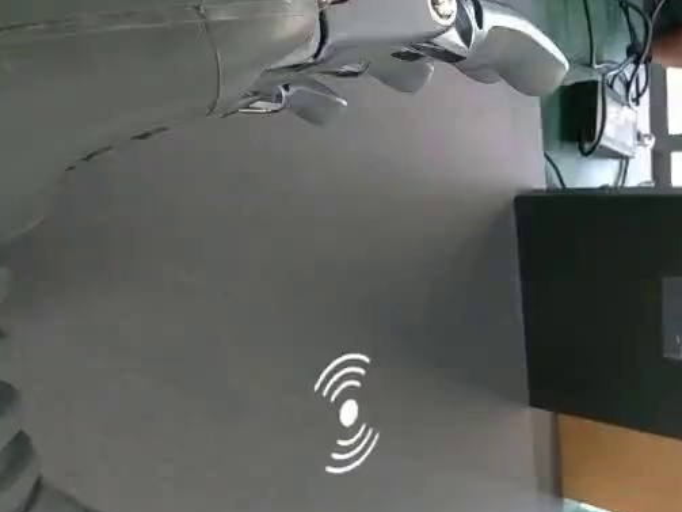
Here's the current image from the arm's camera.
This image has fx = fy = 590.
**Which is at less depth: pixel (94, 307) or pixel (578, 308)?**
Pixel (94, 307) is closer.

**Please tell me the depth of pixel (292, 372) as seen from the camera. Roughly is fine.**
Close to 22 centimetres.

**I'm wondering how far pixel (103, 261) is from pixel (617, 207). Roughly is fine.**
They're about 24 centimetres apart.

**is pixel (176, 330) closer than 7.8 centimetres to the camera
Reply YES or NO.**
NO.

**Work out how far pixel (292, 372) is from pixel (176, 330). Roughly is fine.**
5 centimetres or so.

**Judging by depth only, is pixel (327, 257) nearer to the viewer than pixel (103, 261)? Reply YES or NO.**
NO.

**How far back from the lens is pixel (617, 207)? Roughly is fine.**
Close to 29 centimetres.

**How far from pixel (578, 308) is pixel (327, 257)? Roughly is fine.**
Estimated: 16 centimetres.

